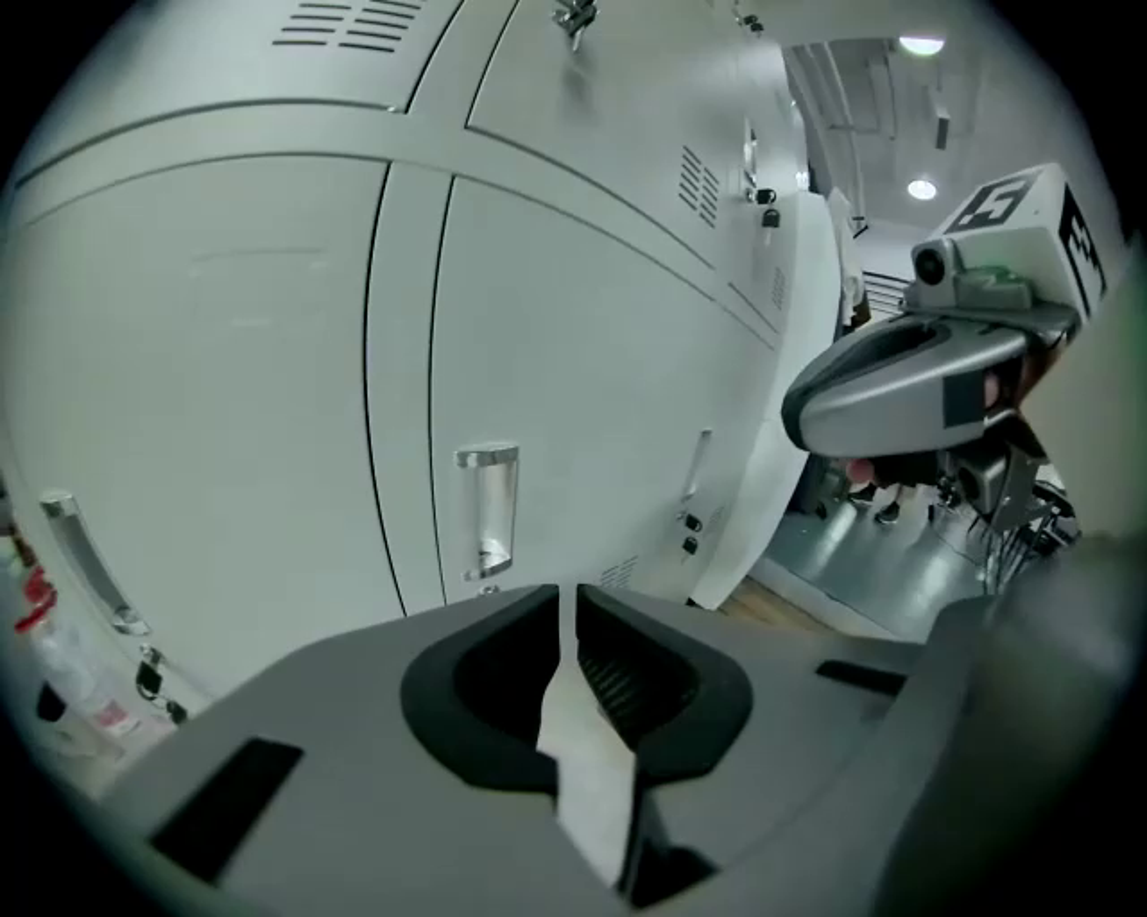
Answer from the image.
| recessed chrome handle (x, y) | (484, 513) |
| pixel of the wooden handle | Not found. |
